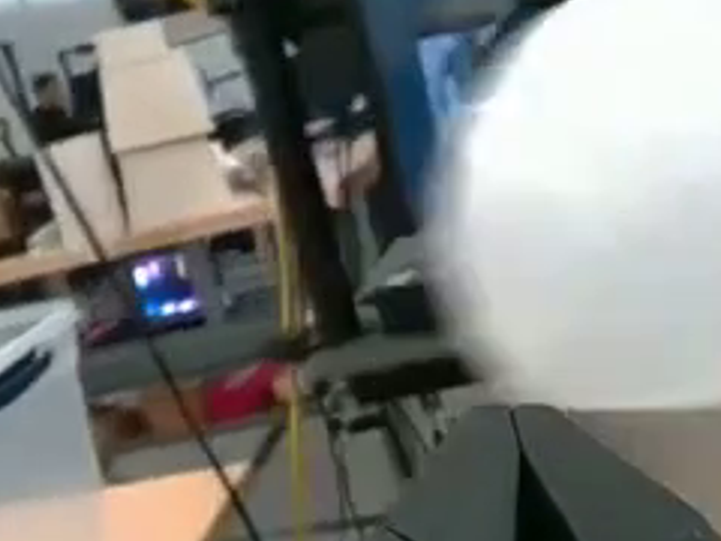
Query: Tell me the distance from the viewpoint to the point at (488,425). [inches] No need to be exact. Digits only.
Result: 4
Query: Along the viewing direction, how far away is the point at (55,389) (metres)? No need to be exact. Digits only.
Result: 0.83
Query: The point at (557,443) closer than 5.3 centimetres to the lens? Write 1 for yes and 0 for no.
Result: 0
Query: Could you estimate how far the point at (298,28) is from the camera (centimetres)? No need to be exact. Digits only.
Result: 96
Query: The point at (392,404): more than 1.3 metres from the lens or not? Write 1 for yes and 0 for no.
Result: 0
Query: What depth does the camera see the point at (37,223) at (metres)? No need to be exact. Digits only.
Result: 2.42
